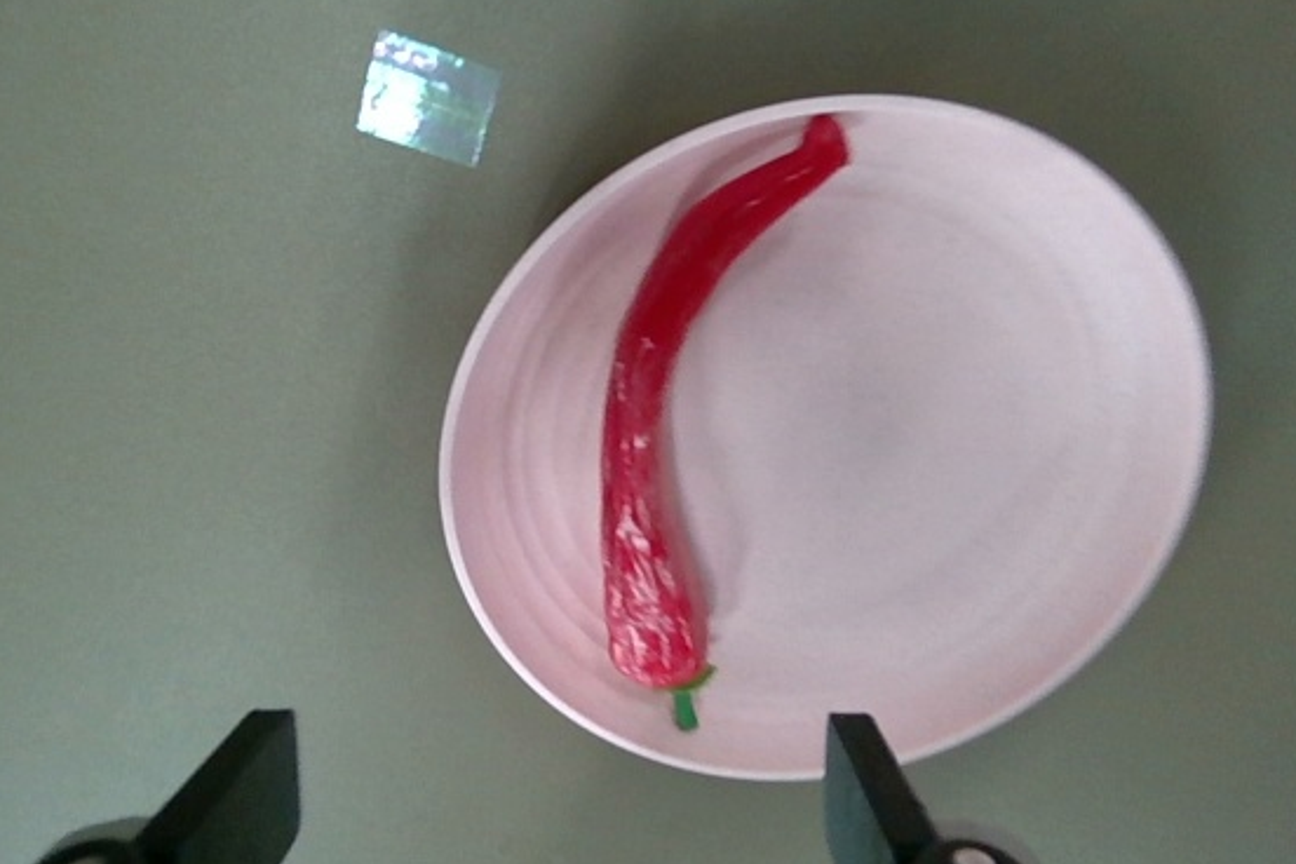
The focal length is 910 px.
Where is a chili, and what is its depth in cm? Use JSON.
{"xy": [649, 451], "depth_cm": 22.5}
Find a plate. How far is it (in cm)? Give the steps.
Position in the image: (991, 407)
Endpoints: (447, 531), (1204, 342)
Apparent size = sqrt((1204 - 447)**2 + (531 - 342)**2) = 780 px
Real size ~ 19.3 cm
Distance = focal length * real size / apparent size = 910 * 19.3 / 780 = 22.5 cm
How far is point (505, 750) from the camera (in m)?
0.298
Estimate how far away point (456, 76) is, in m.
0.214
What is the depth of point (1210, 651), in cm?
29.4
